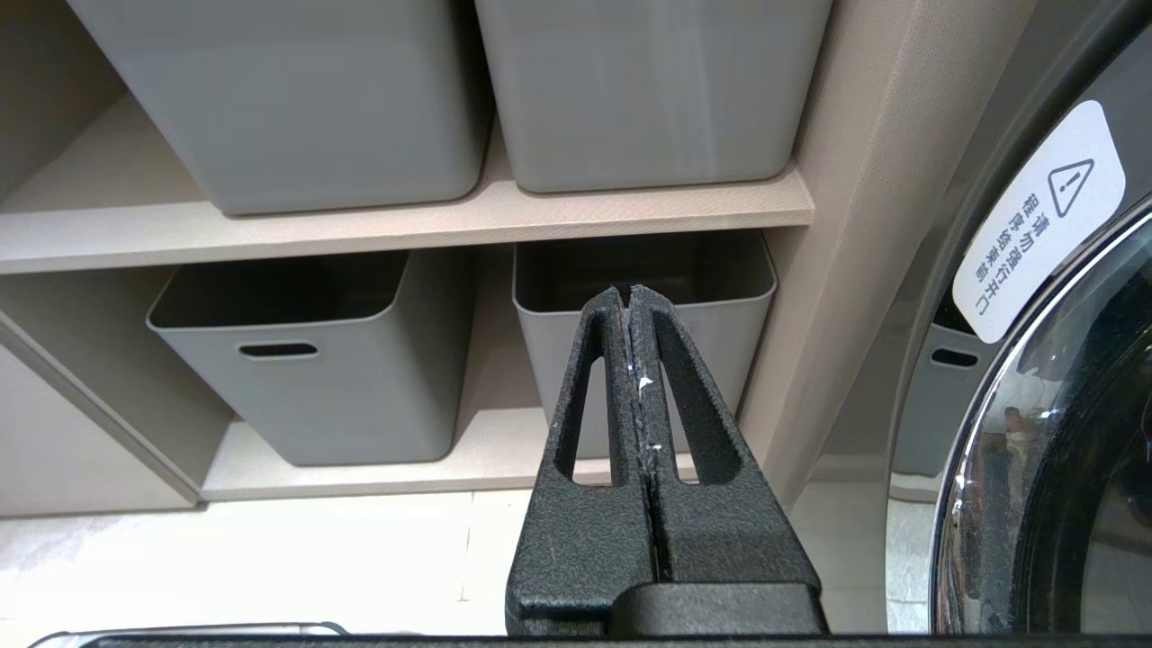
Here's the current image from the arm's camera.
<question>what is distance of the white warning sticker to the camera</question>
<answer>22.1 cm</answer>
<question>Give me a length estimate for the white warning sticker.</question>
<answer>9.1 cm</answer>
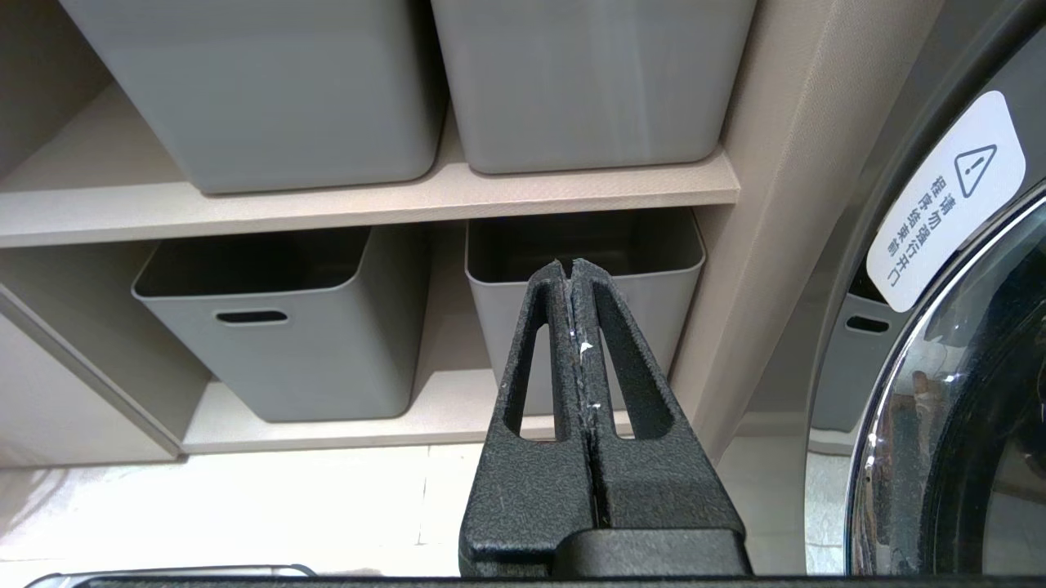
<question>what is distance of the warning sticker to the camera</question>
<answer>21.8 cm</answer>
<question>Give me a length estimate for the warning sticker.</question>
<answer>9.2 cm</answer>
